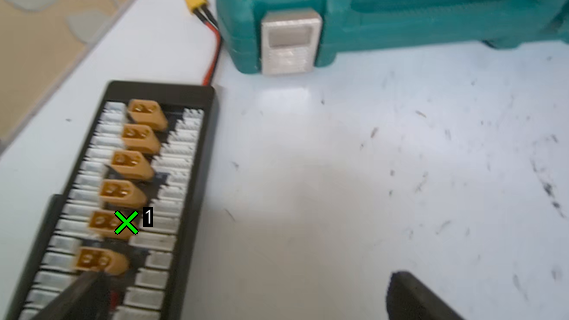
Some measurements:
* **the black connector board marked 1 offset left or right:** 0.054 meters to the left
